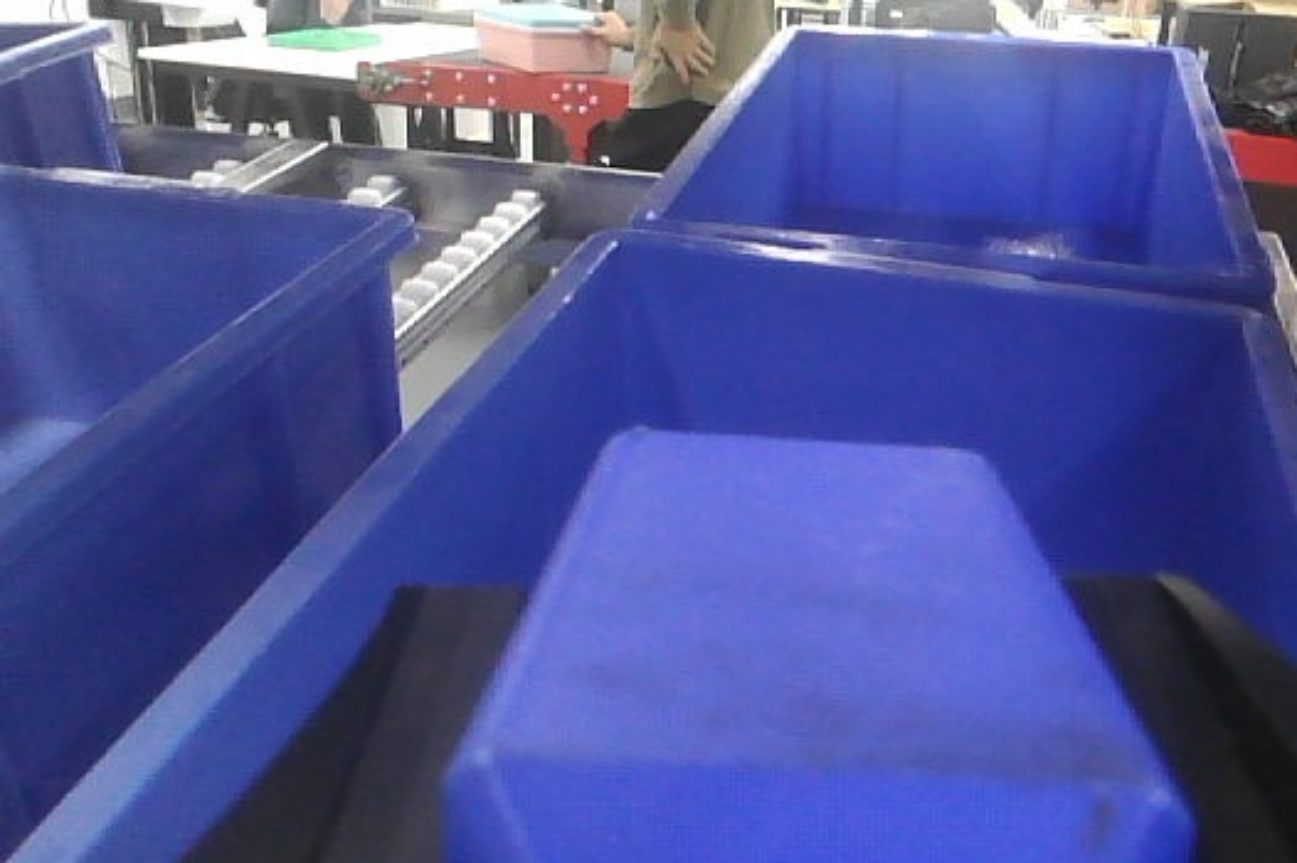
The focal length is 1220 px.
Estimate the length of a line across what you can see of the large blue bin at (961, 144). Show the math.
True span ≈ 35.1 cm
Endpoints: (715, 112), (1238, 180)
Span in pixels = √((1238 - 715)² + (180 - 112)²) = 527 px
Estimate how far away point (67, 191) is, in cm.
71.8
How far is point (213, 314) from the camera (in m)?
0.723
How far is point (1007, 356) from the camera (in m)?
0.632
